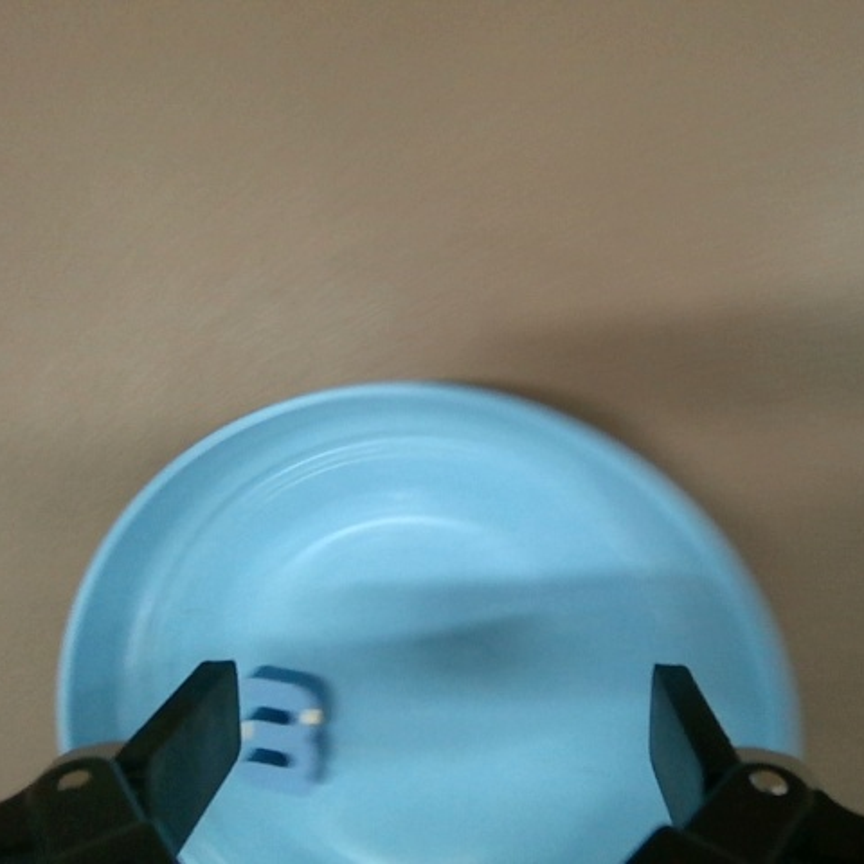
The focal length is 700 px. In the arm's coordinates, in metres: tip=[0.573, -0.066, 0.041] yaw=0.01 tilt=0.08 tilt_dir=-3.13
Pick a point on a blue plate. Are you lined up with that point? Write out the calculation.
Blue plate: at (443, 567)
Where the gripper would land: (464, 639)
Offset right in the picture: about -0.006 m
Offset up in the picture: about 0.021 m
Picture right, in the arm's axes = (cos(yaw), sin(yaw)) = (cos(0.01), sin(0.01)) = (1.000, 0.010)
Picture up, in the arm's axes = (-sin(yaw), cos(yaw)) = (-0.010, 1.000)
Move = offset right * picture right + offset up * picture up = -0.006 * (1.000, 0.010) + 0.021 * (-0.010, 1.000) = (-0.006, 0.021) m
New position = tip + move = (0.573, -0.066) + (-0.006, 0.021) = (0.567, -0.045) m
Distance to move = sqrt((-0.006)^2 + 0.021^2) = 0.022 m
Lined up (within 0.02 m)? 0.022 >= 0.02, so no
